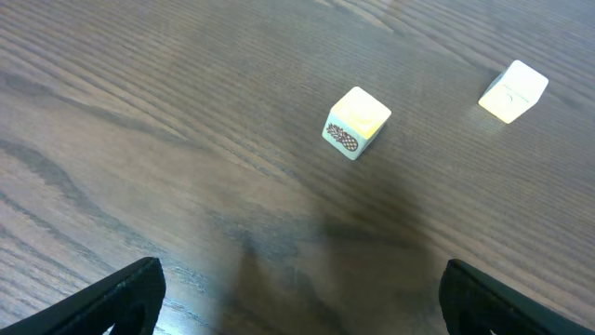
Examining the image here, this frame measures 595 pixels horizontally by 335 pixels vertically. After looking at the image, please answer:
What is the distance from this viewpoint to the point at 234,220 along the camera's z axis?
178 millimetres

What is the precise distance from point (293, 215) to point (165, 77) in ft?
0.44

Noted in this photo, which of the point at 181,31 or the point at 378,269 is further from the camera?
the point at 181,31

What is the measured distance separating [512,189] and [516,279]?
6.3 cm

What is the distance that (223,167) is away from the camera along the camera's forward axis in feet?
0.63

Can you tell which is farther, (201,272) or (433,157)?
(433,157)

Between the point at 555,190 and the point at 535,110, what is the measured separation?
74 mm

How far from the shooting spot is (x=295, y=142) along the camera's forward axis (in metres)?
0.21

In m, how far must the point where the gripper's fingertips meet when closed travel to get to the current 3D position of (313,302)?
0.08

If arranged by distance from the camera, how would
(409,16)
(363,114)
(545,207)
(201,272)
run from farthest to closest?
(409,16)
(545,207)
(363,114)
(201,272)

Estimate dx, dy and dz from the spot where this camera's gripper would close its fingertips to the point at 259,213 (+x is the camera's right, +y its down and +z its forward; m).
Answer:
(-0.023, -0.006, 0.086)

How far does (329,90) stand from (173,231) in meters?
0.15

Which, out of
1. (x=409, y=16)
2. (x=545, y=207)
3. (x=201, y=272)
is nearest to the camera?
(x=201, y=272)

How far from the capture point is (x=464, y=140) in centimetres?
22.7

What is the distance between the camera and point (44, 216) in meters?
0.17

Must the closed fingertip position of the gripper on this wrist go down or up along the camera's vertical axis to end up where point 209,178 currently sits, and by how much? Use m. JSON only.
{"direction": "up", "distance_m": 0.027}

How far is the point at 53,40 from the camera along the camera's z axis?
215 millimetres

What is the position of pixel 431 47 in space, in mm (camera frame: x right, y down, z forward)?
(118, -107, 267)

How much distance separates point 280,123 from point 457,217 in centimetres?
13.5

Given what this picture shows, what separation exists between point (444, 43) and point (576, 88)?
0.415 ft

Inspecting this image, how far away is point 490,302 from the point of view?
7.1cm

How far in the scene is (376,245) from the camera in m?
0.18

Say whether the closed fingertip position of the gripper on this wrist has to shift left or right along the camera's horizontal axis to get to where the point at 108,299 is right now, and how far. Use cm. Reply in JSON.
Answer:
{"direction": "left", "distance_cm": 4.4}

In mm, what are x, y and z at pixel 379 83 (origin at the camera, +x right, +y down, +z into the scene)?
(64, -67, 240)

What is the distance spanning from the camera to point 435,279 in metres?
0.18

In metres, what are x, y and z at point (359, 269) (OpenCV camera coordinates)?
(0.035, 0.059, 0.175)

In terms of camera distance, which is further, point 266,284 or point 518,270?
point 518,270
